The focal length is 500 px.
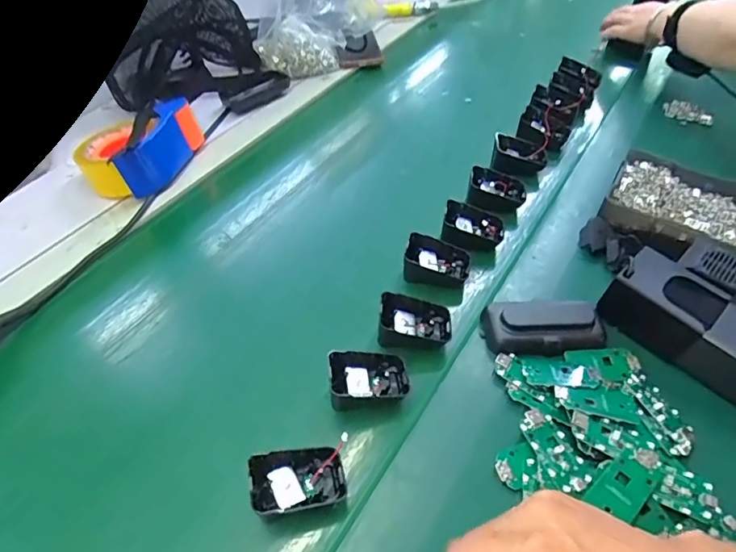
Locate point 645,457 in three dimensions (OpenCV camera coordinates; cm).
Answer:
(20.5, 13.5, 36.7)

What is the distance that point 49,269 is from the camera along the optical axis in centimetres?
52.5

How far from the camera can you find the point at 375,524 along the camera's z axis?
361 mm

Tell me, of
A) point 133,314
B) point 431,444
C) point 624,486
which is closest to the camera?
point 624,486

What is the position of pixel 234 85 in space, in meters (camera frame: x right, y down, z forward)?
(-0.227, -0.323, 0.843)

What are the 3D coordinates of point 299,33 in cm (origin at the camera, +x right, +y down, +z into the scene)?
(-11.3, -39.7, 81.1)

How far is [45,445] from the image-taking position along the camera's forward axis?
0.470 meters

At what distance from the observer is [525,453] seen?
0.384m

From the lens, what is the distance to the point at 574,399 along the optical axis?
40.4 centimetres

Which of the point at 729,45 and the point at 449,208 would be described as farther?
the point at 729,45

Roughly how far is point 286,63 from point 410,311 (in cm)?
53.8

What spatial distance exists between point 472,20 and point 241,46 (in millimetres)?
516

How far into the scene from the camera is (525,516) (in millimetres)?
252

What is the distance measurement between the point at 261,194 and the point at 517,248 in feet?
1.053

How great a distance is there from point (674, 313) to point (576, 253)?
0.442 feet

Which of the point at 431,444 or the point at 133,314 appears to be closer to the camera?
the point at 431,444

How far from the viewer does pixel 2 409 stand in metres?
0.469

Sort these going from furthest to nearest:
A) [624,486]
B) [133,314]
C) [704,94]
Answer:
[704,94] > [133,314] > [624,486]

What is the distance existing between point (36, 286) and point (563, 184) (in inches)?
24.37

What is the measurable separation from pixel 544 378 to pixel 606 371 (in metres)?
0.059

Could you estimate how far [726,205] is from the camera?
0.549 m

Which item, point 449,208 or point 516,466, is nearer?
point 516,466

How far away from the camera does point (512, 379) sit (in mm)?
425
